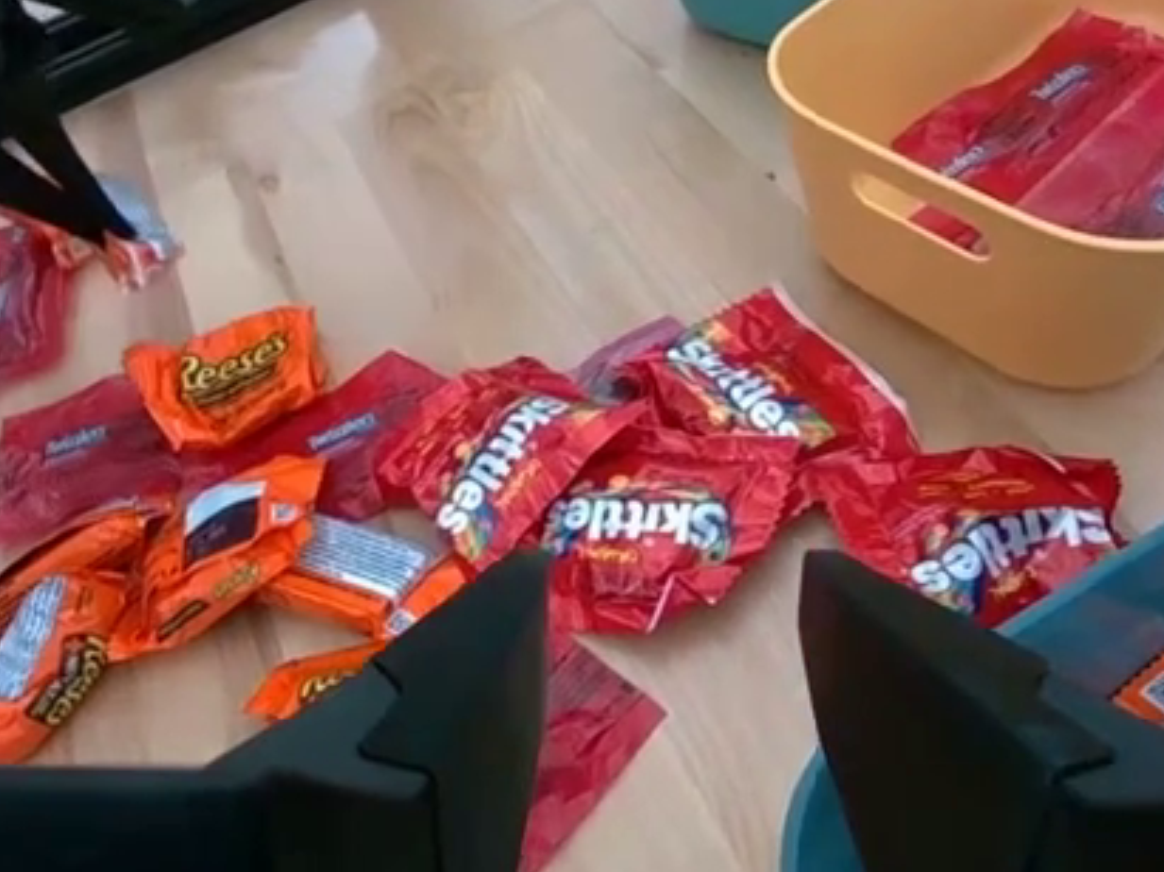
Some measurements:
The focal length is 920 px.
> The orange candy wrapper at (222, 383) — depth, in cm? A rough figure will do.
34 cm
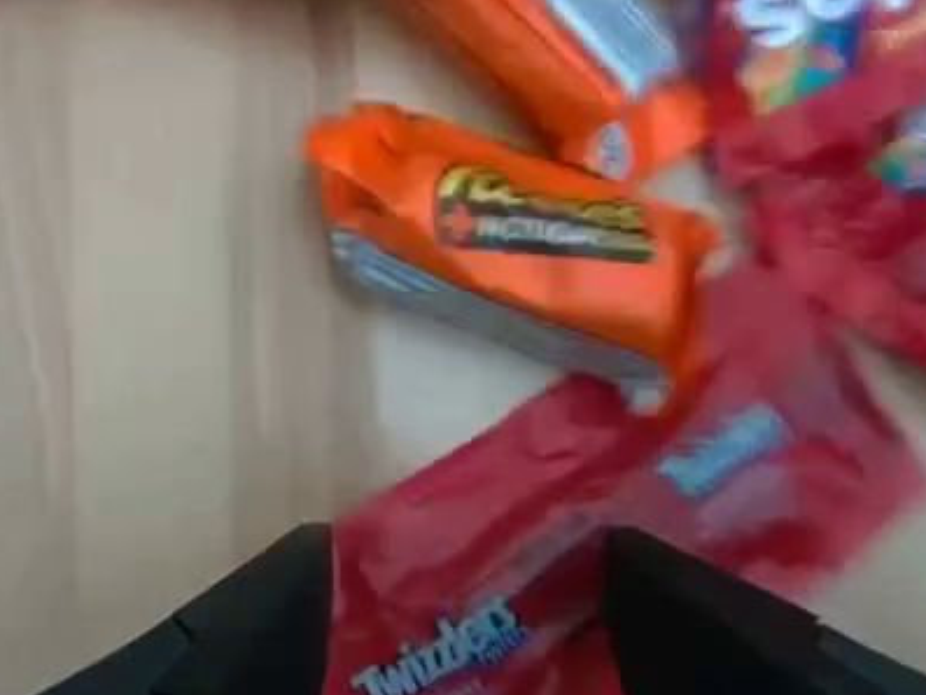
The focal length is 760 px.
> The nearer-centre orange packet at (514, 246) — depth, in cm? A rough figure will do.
11 cm
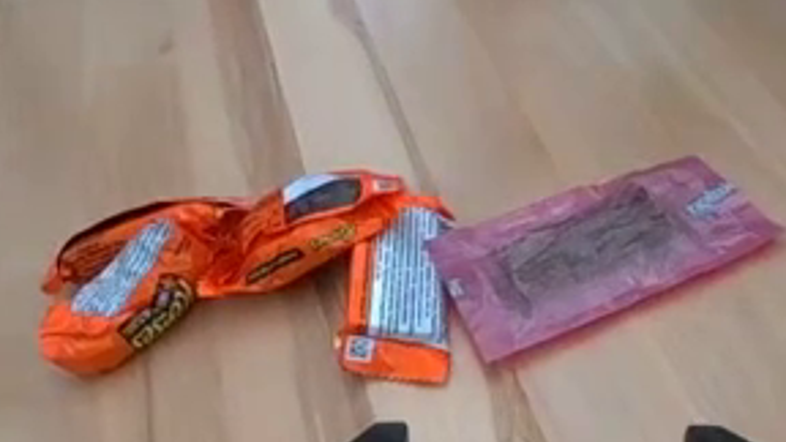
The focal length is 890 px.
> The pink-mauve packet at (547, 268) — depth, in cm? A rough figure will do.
31 cm
